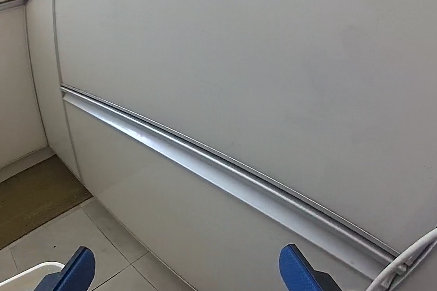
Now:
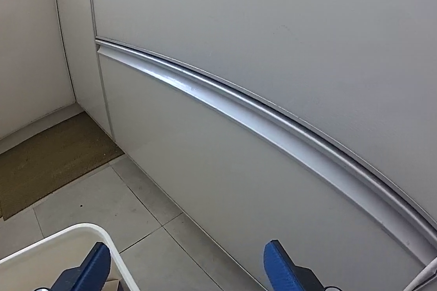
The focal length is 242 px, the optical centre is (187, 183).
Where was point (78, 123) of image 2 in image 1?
[49, 167]
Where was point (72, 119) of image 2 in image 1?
[44, 162]
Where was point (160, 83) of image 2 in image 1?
[117, 131]
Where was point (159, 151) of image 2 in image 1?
[120, 193]
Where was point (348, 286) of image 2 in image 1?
out of view
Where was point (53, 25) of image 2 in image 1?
[25, 69]
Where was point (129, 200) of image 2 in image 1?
[99, 240]
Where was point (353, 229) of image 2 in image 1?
hidden
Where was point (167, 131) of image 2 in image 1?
[124, 174]
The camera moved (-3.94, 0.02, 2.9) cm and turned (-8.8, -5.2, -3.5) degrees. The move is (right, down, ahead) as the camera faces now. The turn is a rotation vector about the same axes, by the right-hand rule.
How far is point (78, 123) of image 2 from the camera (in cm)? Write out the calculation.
In image 1: (49, 167)
Lens distortion: too large to triangulate
Depth by eye ~ 92.8 cm
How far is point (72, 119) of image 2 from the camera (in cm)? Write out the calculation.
In image 1: (44, 162)
Lens distortion: too large to triangulate
Depth by eye ~ 95.4 cm
